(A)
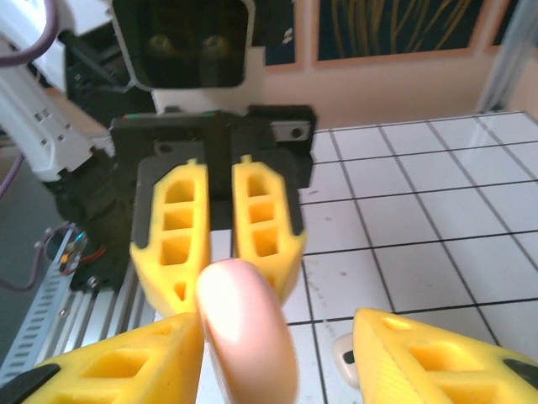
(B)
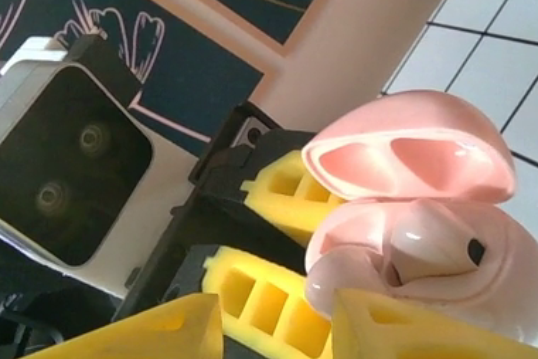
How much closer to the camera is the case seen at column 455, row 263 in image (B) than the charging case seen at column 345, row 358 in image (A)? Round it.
25 cm
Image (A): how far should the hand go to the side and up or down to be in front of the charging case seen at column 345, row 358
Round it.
8 cm right / 23 cm down
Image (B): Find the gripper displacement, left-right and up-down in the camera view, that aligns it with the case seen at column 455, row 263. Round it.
3 cm right / 0 cm up
